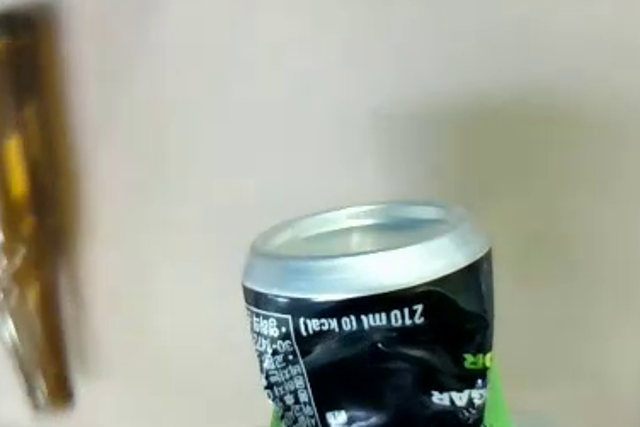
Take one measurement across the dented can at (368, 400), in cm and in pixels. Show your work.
Actual size: about 4.0 cm
Edges: (274, 411), (488, 387)
Size in pixels = sqrt((488 - 274)^2 + (411 - 387)^2) = 215 px
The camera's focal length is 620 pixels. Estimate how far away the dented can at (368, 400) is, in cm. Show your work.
Distance = focal length * actual size / size in pixels = 620 * 4.0 / 215 = 11.5 cm
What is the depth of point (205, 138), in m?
0.25
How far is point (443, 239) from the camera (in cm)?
10.6
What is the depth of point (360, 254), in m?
0.10
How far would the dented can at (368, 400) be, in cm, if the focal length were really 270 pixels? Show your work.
Distance = focal length * actual size / size in pixels = 270 * 4.0 / 215 = 5.0 cm
